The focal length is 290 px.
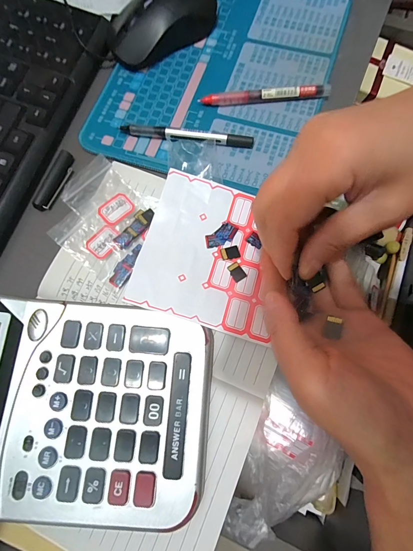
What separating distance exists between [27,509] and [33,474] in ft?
0.06

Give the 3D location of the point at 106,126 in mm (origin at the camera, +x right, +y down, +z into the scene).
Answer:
(-96, -144, 281)

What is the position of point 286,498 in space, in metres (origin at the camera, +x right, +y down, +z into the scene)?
(0.062, 0.173, 0.226)

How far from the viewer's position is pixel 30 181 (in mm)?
263

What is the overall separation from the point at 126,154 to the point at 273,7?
225mm

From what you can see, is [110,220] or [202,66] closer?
[110,220]

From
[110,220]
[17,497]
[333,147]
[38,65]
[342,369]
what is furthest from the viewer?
[38,65]

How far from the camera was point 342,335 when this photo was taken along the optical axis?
18.9cm

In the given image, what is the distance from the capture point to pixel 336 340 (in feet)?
0.62

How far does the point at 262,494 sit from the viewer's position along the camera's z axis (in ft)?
0.72

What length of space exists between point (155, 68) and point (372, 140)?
0.828 feet

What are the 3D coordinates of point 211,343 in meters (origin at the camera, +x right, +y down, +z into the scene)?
(0.004, 0.049, 0.211)

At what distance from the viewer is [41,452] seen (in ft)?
0.62

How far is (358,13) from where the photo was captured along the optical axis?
0.34 meters

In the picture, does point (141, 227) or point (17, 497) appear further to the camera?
point (141, 227)

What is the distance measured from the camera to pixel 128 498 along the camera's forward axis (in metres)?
0.18

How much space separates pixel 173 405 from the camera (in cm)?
19.8

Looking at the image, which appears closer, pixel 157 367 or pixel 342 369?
pixel 342 369

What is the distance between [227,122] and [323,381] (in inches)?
9.30

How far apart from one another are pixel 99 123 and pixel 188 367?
0.24 meters

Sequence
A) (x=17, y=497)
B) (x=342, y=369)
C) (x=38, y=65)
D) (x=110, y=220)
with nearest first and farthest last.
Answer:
(x=342, y=369) < (x=17, y=497) < (x=110, y=220) < (x=38, y=65)

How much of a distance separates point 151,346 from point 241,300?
0.244 ft

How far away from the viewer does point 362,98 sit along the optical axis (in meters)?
0.36
